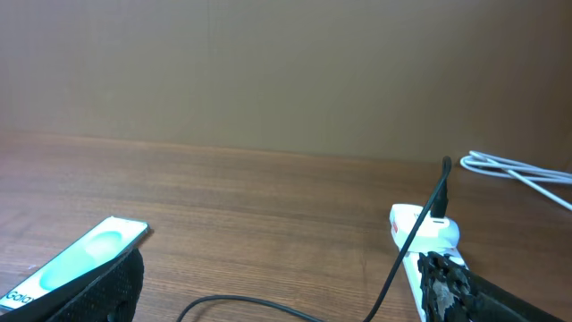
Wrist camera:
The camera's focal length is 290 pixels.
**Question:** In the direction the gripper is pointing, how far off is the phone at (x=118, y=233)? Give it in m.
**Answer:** 0.224

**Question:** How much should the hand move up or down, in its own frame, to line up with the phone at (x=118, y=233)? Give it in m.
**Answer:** down 0.167

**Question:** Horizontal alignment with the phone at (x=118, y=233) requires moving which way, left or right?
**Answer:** left

